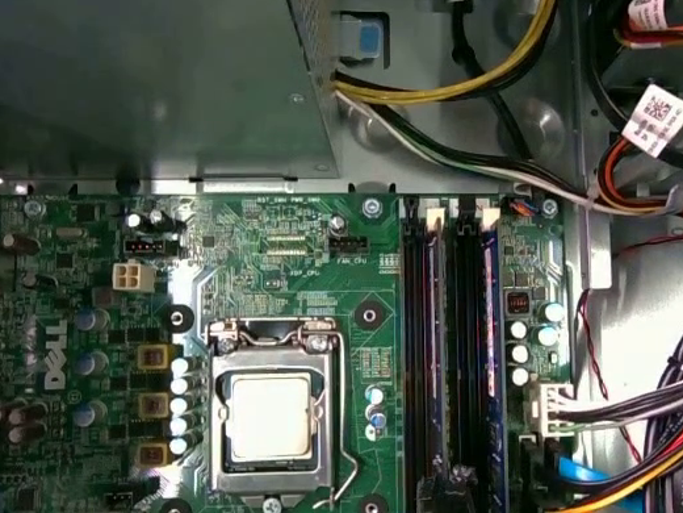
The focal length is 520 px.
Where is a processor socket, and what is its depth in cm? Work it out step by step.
Position in the image: (272, 415)
Opposite edges: (276, 318), (276, 493)
Size in pixels = 493 - 318 = 175 px
Real size ≈ 6.6 cm
Depth = focal length × real size / size in pixels = 520 × 6.6 / 175 = 19.6 cm
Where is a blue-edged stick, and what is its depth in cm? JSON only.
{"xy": [490, 355], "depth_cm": 19.1}
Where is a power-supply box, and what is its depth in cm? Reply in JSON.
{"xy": [151, 65], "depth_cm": 12.6}
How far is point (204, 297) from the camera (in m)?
0.20
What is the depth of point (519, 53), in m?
0.17
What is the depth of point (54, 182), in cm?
21.1
